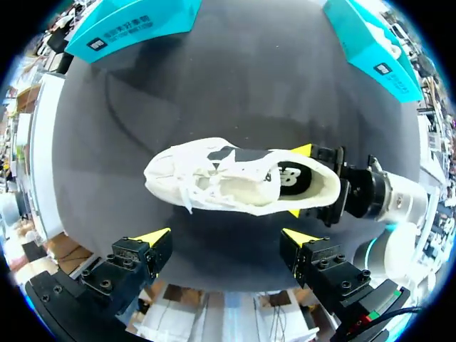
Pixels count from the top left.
Moving the insole seen at (295, 174) horizontally to reach the shoe seen at (208, 174): right or left? left
Is the measured width of the shoe seen at (208, 174) below 20 cm? yes
